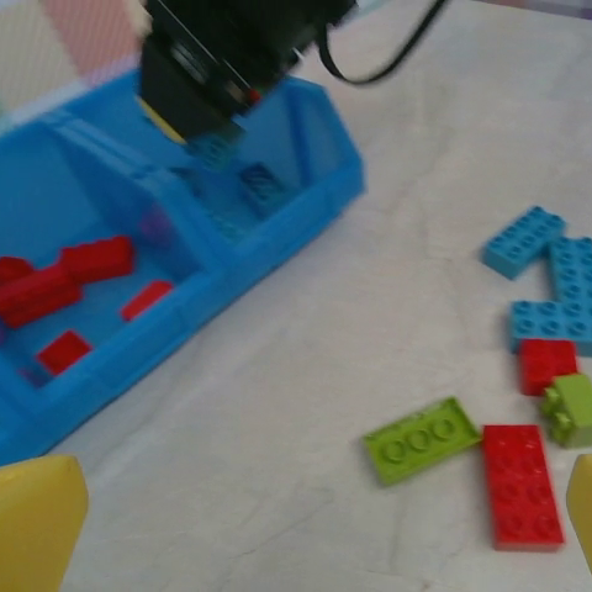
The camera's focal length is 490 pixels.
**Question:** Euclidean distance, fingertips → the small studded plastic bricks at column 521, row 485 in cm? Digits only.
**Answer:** 20.5

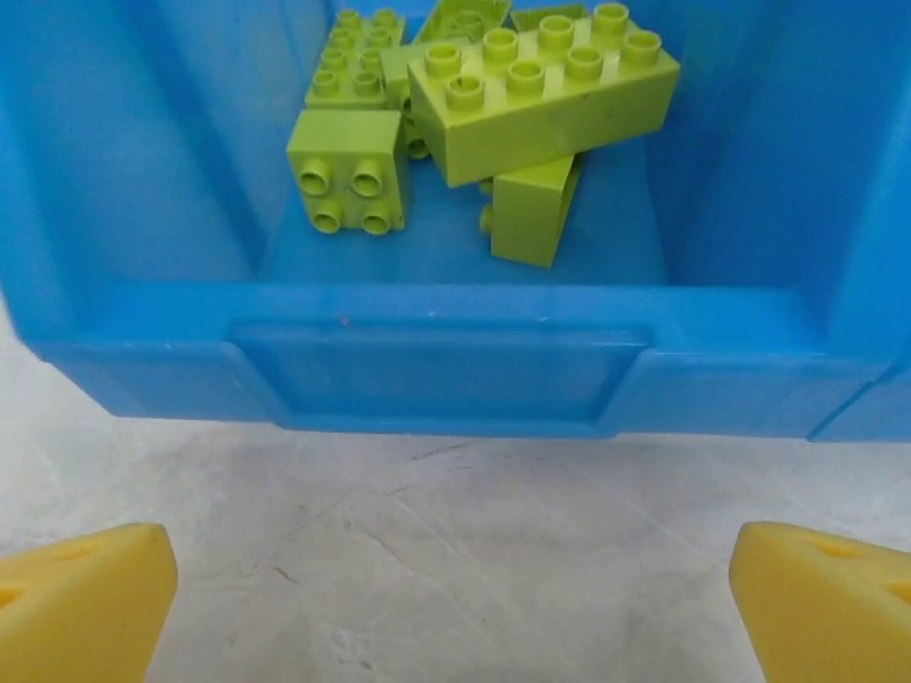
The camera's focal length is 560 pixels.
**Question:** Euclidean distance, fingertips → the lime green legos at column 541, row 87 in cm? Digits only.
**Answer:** 11.0

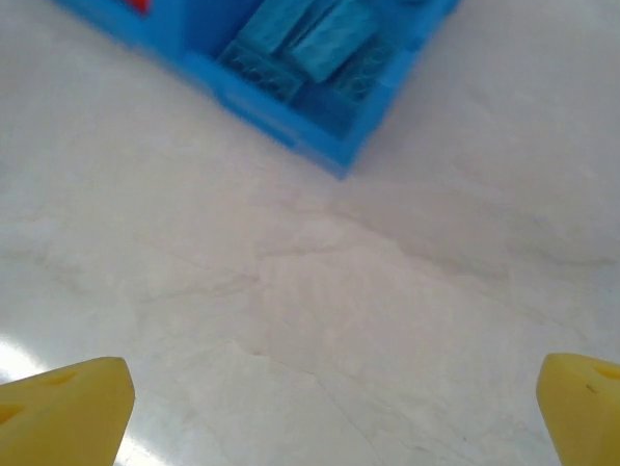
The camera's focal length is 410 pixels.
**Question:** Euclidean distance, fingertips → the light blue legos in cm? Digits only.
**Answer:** 27.5

